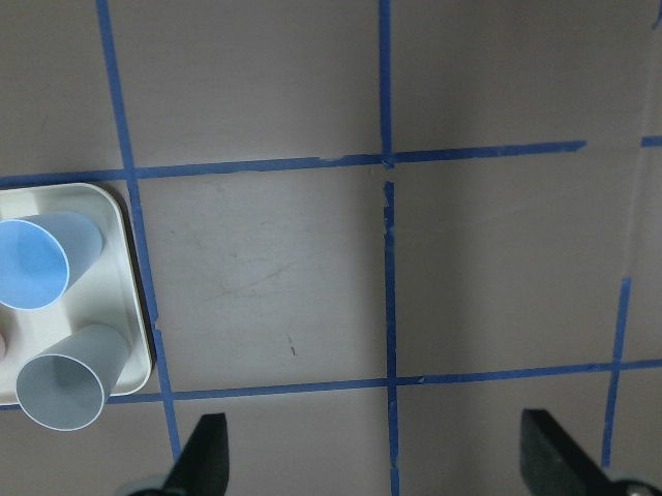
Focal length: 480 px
Comparing the point at column 8, row 229 with the point at column 144, row 456, the object at greater depth is the point at column 144, row 456.
The estimated distance from the point at column 144, row 456 to the point at column 411, row 23 is 529 mm.
The real-world distance between the point at column 598, row 247 and the point at column 430, row 245 is approximately 168 mm.
The distance from the camera to the point at column 430, row 427 exceeds that to the point at column 411, row 23 by 120 mm.
The image puts the point at column 598, row 247 at a depth of 476 mm.
The point at column 430, row 245 sits 472 mm from the camera.
The range from the camera to the point at column 65, row 226 is 430 mm.
